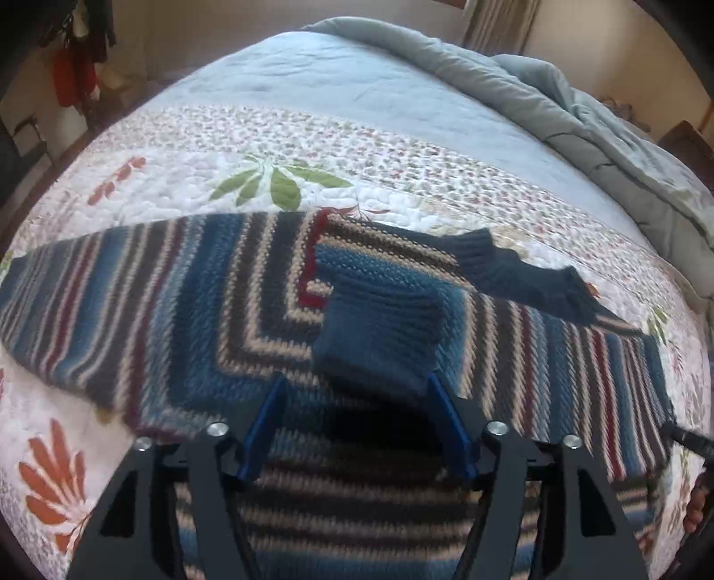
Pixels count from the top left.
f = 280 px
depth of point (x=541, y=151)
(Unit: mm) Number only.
440
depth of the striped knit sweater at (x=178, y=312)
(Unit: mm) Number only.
140
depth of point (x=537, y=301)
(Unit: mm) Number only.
201
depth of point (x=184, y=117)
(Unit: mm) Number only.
316
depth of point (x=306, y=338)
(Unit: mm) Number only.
156
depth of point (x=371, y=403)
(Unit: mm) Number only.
141
